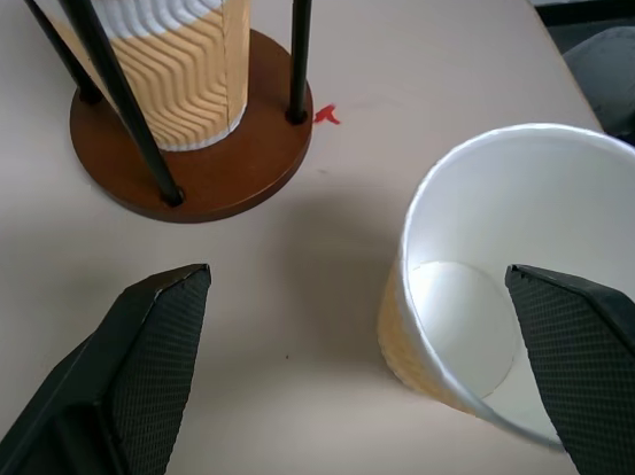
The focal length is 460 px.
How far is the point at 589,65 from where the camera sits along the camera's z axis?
15.90 inches

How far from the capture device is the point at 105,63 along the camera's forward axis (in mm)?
110

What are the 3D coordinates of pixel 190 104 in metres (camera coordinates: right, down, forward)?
(-0.047, -0.049, 0.167)

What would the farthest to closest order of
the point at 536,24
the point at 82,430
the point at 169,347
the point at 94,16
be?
the point at 536,24 → the point at 94,16 → the point at 169,347 → the point at 82,430

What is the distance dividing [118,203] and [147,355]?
0.445 feet

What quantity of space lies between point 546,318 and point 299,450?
0.337 feet

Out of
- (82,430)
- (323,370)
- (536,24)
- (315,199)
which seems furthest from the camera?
(536,24)

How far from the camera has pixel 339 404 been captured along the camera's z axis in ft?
0.54

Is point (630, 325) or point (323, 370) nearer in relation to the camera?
point (630, 325)

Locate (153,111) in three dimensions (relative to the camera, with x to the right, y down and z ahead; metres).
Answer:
(-0.060, -0.046, 0.165)

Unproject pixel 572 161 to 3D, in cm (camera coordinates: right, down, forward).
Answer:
(6.9, -2.1, 12.3)

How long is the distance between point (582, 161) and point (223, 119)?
5.13 inches

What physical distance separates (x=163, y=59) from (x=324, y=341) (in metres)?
0.11

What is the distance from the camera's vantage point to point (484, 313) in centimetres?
17.6

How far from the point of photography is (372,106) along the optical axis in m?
0.22

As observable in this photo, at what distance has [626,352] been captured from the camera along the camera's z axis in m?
0.07

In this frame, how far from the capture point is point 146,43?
0.13 metres

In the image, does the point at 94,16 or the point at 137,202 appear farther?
the point at 137,202

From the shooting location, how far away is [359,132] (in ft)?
0.69

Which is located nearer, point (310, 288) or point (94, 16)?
point (94, 16)

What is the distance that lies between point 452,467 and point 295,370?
0.07 meters

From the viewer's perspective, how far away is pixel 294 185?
198 millimetres
